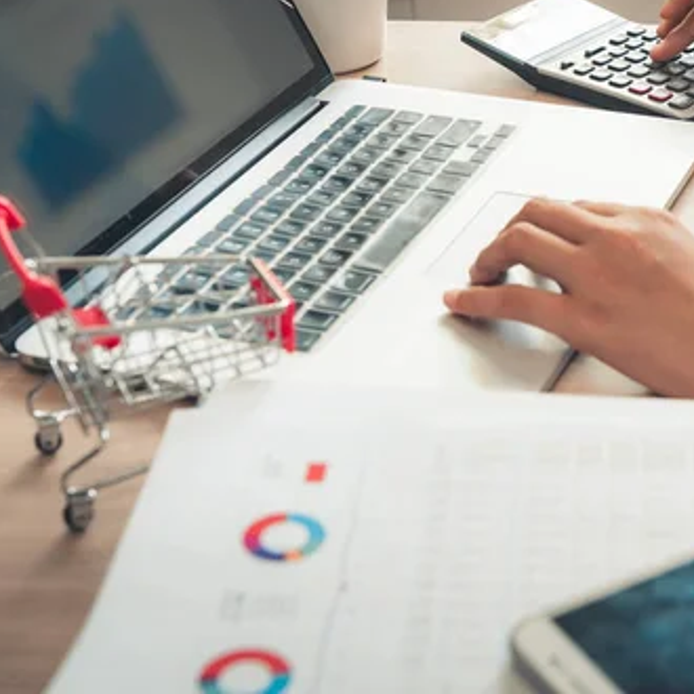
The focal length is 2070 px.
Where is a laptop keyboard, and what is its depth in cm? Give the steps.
Location: (354, 207)
Edge pixels: (207, 287), (509, 127)
Size in the image = sqrt((509 - 207)**2 + (287 - 127)**2) = 342 px
Actual size ~ 17.5 cm
Depth = focal length * actual size / size in the image = 2070 * 17.5 / 342 = 105.9 cm
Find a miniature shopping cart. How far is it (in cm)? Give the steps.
Location: (137, 335)
Edge pixels: (49, 352), (293, 310)
Size in the image = sqrt((293 - 49)**2 + (352 - 310)**2) = 248 px
Actual size ~ 10.8 cm
Depth = focal length * actual size / size in the image = 2070 * 10.8 / 248 = 90.1 cm
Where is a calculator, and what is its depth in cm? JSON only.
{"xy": [610, 59], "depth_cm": 123.6}
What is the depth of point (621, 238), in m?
0.968
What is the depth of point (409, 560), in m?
0.802
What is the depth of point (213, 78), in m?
1.099
